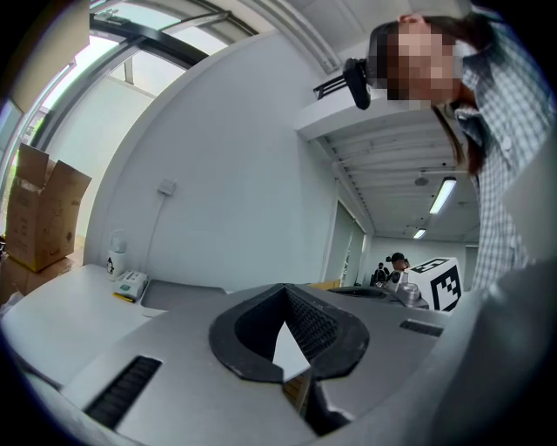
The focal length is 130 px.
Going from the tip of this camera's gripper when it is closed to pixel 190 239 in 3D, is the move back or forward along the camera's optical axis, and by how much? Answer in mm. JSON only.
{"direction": "forward", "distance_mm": 591}

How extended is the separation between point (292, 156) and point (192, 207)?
1.083 metres

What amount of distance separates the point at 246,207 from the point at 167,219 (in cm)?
53.4

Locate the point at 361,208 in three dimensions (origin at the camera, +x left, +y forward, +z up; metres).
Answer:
(-2.022, 2.940, 0.321)

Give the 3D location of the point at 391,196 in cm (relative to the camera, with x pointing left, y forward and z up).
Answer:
(-238.3, 229.5, 54.0)

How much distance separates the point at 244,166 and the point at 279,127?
639mm

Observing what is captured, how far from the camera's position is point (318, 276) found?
1.780 meters

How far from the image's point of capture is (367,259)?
433.1 cm

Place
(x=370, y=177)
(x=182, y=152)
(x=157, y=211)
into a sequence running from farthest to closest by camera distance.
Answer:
(x=370, y=177) > (x=182, y=152) > (x=157, y=211)

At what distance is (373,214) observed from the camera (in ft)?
10.968

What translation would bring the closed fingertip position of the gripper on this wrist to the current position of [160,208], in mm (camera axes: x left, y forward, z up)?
(671, 470, 125)

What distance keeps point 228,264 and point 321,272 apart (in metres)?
1.430

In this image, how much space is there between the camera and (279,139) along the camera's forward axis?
1.172 m

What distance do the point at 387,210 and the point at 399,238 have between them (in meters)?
2.018

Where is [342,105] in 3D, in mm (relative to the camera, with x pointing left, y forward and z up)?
(-625, 984, 1159)

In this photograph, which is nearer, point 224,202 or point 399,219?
point 224,202

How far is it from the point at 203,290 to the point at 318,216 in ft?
4.947

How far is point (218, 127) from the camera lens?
0.766m

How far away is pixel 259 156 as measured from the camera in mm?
1026

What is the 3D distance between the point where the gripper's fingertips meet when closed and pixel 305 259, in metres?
1.489

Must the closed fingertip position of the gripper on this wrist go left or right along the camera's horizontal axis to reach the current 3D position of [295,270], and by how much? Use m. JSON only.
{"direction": "right", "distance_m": 0.164}

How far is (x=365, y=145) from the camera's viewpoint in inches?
58.67

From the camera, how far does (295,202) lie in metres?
1.358

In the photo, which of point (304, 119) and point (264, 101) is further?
point (304, 119)

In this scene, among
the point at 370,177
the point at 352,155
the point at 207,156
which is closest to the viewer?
the point at 207,156

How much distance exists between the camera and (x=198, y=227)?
0.737 metres

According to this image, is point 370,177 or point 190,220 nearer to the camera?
point 190,220
